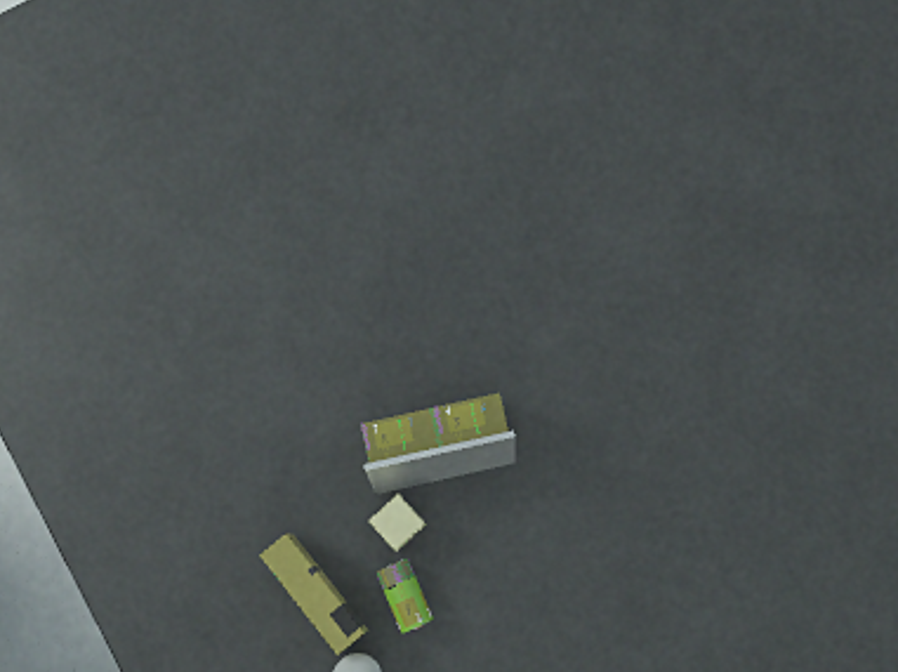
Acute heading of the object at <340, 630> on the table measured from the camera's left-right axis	51°
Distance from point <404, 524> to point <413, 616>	6.8 cm
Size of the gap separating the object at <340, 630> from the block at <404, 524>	5.2 cm
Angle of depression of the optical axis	80°
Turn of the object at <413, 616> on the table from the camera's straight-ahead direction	20°
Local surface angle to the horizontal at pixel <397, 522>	1°
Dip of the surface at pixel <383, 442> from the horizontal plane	0°
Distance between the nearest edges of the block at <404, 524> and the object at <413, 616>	0.8 cm
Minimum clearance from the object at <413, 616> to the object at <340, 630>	2.3 cm
